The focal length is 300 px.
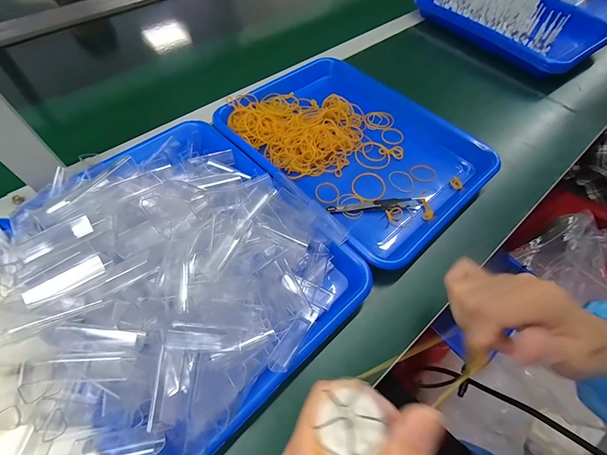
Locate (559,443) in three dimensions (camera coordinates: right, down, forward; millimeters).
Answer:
(620, 524, 736)

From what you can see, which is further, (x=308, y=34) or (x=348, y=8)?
(x=308, y=34)

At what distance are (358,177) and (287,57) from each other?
1.940 m

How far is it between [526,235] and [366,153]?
0.808 metres

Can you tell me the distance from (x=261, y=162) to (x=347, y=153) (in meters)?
0.120

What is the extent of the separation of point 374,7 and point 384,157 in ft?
5.217

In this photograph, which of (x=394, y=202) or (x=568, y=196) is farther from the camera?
(x=568, y=196)

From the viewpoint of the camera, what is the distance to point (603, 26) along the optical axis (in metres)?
0.570

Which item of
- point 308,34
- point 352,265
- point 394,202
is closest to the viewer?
point 352,265

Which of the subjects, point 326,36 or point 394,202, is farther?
point 326,36

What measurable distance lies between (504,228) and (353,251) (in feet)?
0.819

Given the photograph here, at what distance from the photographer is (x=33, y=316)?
0.703ft

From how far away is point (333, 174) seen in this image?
1.310 ft

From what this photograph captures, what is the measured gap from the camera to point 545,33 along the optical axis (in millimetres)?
513

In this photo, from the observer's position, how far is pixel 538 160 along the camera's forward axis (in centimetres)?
42.4

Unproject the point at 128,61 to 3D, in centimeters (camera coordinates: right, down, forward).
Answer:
(-84.3, -80.2, 146.4)

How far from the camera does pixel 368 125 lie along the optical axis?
0.453 meters

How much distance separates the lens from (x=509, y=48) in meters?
0.531

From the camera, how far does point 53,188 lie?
32.5cm

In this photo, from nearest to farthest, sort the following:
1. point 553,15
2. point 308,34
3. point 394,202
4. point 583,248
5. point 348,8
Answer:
point 394,202
point 553,15
point 583,248
point 348,8
point 308,34

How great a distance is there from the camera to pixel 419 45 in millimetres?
614

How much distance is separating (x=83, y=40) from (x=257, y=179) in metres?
1.447

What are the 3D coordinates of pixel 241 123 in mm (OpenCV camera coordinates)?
(-84, -142, 415)
